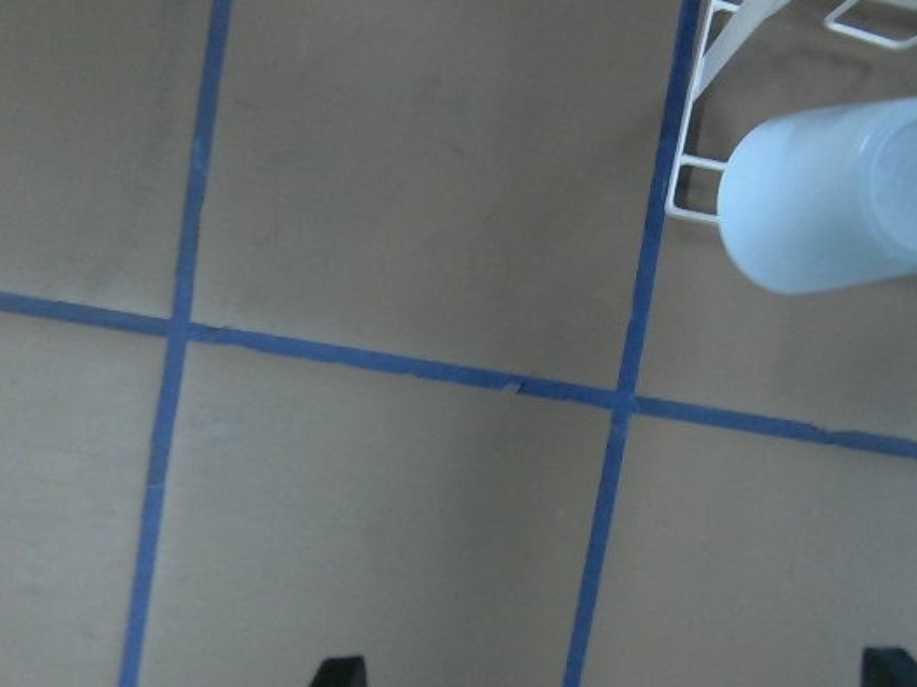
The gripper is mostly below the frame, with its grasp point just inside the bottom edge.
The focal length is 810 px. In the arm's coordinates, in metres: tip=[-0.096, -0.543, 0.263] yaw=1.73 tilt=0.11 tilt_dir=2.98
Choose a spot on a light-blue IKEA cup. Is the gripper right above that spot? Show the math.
Light-blue IKEA cup: pixel (837, 196)
Where the gripper would land: (556, 481)
Gap right in the image ≈ 0.093 m
Gap up in the image ≈ 0.117 m
Image right, in the arm's axes = (cos(yaw), sin(yaw)) = (cos(1.73), sin(1.73)) = (-0.159, 0.987)
Image up, in the arm's axes = (-sin(yaw), cos(yaw)) = (-0.987, -0.159)
Move = gap right × image right + gap up × image up = 0.093 × (-0.159, 0.987) + 0.117 × (-0.987, -0.159) = (-0.130, 0.073) m
Goal = tip + move = (-0.096, -0.543) + (-0.130, 0.073) = (-0.226, -0.470) m
Distance to move = √((-0.130)² + 0.073²) = 0.149 m
Lined up (within 0.02 m)? 0.149 ≥ 0.02, so no
